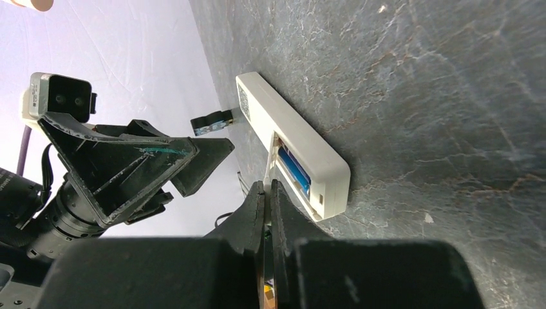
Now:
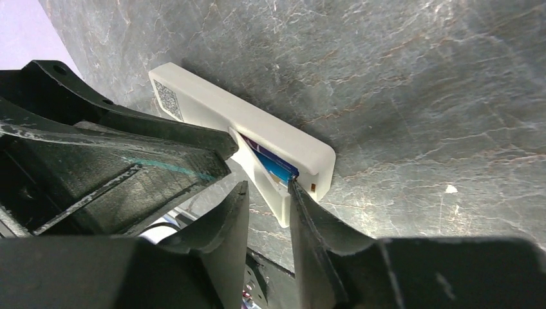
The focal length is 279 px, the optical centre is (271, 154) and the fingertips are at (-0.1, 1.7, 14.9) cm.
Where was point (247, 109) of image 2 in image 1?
[290, 116]
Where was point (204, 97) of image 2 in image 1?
[264, 102]
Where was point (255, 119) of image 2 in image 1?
[292, 125]
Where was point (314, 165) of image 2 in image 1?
[321, 175]
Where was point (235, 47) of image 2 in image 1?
[284, 60]
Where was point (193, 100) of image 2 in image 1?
[256, 103]
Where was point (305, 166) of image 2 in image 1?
[313, 175]
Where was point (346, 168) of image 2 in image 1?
[353, 182]
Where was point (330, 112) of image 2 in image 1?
[339, 124]
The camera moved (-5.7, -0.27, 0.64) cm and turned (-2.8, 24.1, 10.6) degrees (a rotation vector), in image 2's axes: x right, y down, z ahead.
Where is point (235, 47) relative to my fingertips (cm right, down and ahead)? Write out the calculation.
Same point in image 1: (284, 60)
Lens distortion: small
With the camera's turn undone = (284, 60) rotated by (2.8, -24.1, -10.6) degrees = (139, 46)
Shift in x = 139 - 235 = -96 px
Pixels from centre = 139 - 271 = -132 px
Depth = (focal length × move right - pixels from centre × move ahead) / shift = (279 × (-5.7) - (-132) × 0.64) / (-96) = (-1590.3 - (-84.48)) / (-96) = -1505.82 / (-96) = 15.7 cm
Right of the camera = (x - centre x) × depth / focal length = (235 - 271) × 15.7 / 279 = -2.0 cm
Down from the camera = (y - centre y) × depth / focal length = (47 - 154) × 15.7 / 279 = -6.0 cm
Offset = (right, down, depth) - fingertips = (-2.0, -6.0, 15.7) - (-0.1, 1.7, 14.9) = (-1.9, -7.7, 0.8) cm
If I closed now, would that point be between the fingertips? no
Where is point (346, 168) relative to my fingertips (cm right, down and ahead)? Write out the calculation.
Same point in image 1: (353, 182)
Lens distortion: small
With the camera's turn undone = (353, 182) rotated by (2.8, -24.1, -10.6) degrees = (236, 163)
Shift in x = 236 - 346 = -110 px
Pixels from centre = 236 - 271 = -35 px
Depth = (focal length × move right - pixels from centre × move ahead) / shift = (279 × (-5.7) - (-35) × 0.64) / (-110) = (-1590.3 - (-22.4)) / (-110) = -1567.9 / (-110) = 14.3 cm
Right of the camera = (x - centre x) × depth / focal length = (346 - 271) × 14.3 / 279 = 3.8 cm
Down from the camera = (y - centre y) × depth / focal length = (168 - 154) × 14.3 / 279 = 0.7 cm
Offset = (right, down, depth) - fingertips = (3.8, 0.7, 14.3) - (-0.1, 1.7, 14.9) = (3.9, -1.0, -0.6) cm
If I closed now, would that point be between the fingertips? maybe
